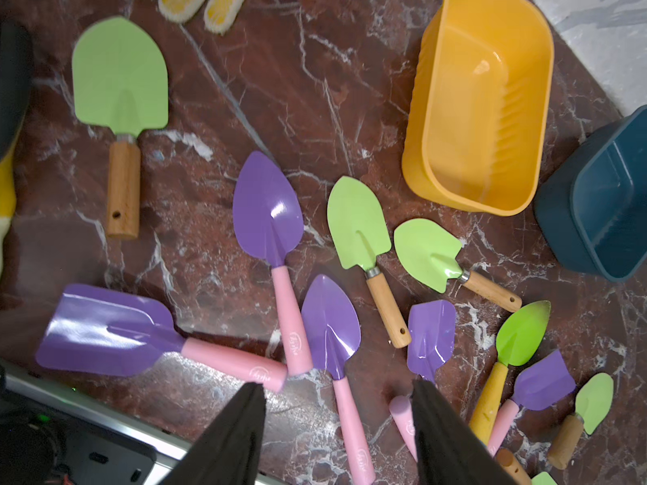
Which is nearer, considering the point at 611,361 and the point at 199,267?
the point at 199,267

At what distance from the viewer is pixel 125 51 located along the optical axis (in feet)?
0.857

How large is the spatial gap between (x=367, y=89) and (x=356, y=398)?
1.142ft

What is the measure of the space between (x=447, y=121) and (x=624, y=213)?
0.378 metres

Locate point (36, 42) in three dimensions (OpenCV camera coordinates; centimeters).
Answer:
(-25.0, -16.4, 24.9)

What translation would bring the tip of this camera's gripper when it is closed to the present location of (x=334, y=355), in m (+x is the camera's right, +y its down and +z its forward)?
(0.008, 0.070, 0.212)

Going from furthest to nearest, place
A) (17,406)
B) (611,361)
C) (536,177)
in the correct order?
(611,361) → (536,177) → (17,406)

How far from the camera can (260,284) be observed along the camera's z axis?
297mm

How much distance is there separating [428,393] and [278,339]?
9.43 inches

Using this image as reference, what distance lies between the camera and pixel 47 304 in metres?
0.254

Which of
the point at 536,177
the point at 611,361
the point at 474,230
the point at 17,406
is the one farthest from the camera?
the point at 611,361

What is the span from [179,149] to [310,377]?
0.265 metres

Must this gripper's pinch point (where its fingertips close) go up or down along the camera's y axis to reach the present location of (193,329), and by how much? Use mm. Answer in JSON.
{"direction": "down", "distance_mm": 32}

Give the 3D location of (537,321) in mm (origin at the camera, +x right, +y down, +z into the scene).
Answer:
(313, 108, 382)

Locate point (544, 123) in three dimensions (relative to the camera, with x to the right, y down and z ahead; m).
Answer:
(0.269, -0.136, 0.316)

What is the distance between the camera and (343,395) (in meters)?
0.299

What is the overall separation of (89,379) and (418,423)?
1.008ft

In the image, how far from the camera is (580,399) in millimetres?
414

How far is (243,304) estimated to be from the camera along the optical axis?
29.3 cm

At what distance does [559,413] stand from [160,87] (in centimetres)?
67.1

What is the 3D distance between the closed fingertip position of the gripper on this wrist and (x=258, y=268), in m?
0.215

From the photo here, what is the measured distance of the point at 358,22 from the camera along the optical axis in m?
0.326

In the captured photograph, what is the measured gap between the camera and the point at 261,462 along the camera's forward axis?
295 mm

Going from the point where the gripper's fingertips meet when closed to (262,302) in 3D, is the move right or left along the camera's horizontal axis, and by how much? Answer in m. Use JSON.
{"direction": "left", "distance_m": 0.070}

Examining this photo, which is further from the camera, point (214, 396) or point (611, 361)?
point (611, 361)

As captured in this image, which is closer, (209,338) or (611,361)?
(209,338)

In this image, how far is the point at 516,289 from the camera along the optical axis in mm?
388
